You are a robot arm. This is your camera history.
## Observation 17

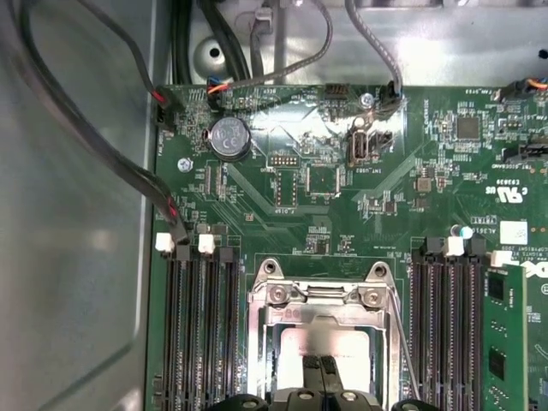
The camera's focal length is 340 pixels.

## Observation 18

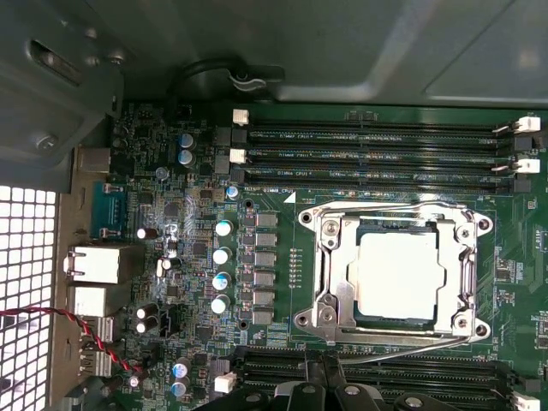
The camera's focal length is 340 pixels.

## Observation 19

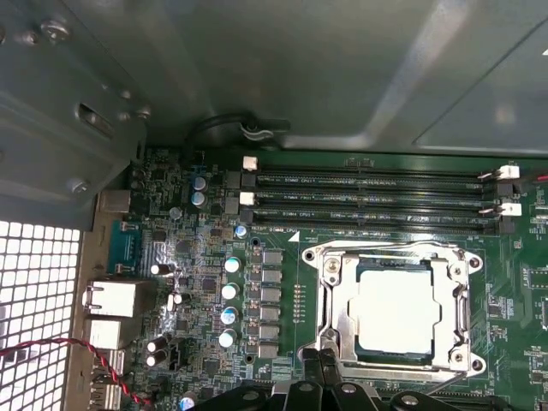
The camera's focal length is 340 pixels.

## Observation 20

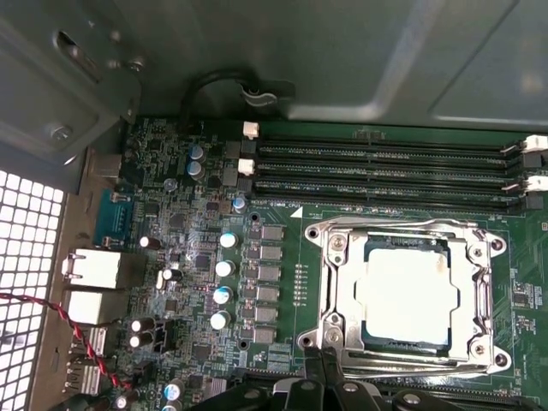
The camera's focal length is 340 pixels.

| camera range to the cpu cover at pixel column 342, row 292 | 17.0 cm |
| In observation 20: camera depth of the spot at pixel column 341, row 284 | 17.1 cm |
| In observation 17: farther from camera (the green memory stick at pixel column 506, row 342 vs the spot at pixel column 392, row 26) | the spot at pixel column 392, row 26 |
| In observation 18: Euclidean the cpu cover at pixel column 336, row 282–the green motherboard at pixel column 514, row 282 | 9.5 cm |
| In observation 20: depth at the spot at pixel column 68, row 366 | 16.3 cm |
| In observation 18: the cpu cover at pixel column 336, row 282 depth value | 17.8 cm |
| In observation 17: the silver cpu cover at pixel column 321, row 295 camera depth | 16.7 cm |
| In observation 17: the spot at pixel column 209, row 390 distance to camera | 17.1 cm |
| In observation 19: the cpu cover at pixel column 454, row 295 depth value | 18.7 cm |
